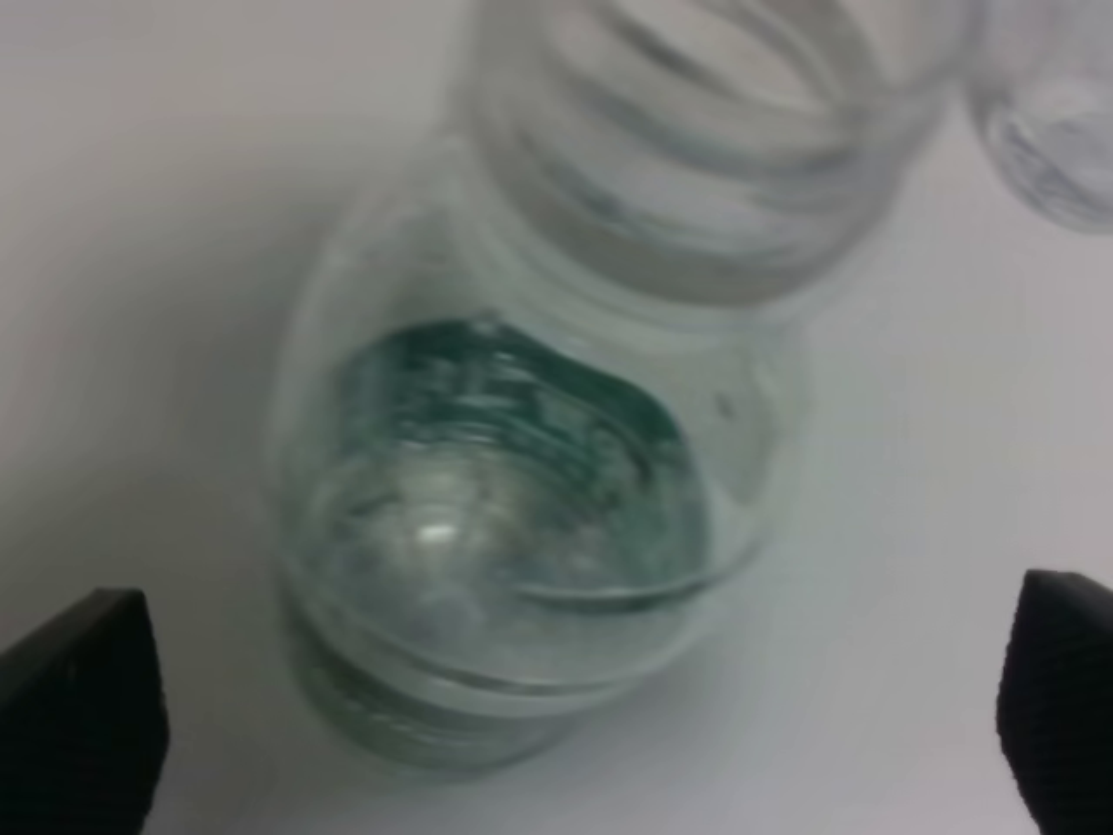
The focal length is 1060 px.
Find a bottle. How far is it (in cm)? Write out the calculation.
Location: (539, 400)
Edge pixels: (318, 271), (794, 453)
Size in pixels = sqrt((794 - 318)^2 + (453 - 271)^2) = 510 px
True size ≈ 11.3 cm
Depth = focal length * true size / size in pixels = 1060 * 11.3 / 510 = 23.5 cm
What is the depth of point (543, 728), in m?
0.20
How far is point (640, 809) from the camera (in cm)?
19.2
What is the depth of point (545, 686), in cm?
19.9
